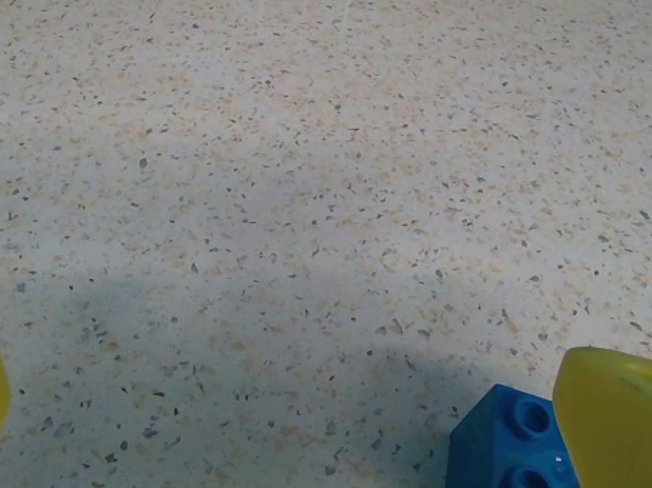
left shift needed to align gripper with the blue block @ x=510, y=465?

no

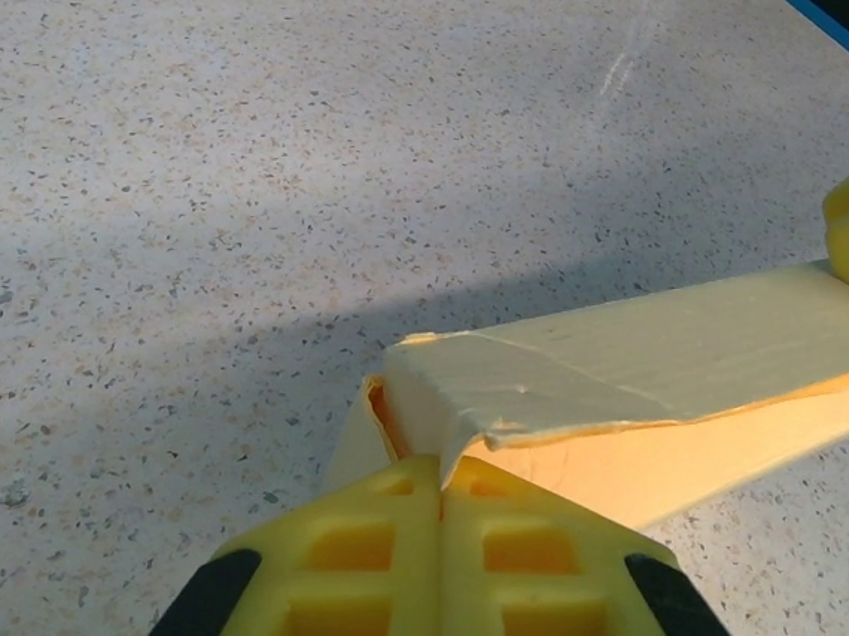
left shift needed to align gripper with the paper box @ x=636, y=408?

no

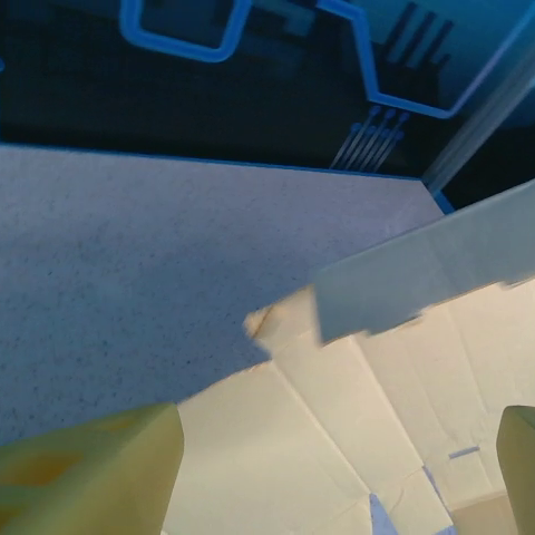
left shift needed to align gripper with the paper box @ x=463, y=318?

no

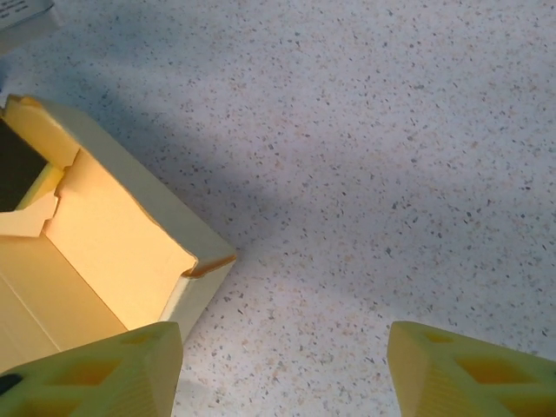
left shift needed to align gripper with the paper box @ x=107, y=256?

yes

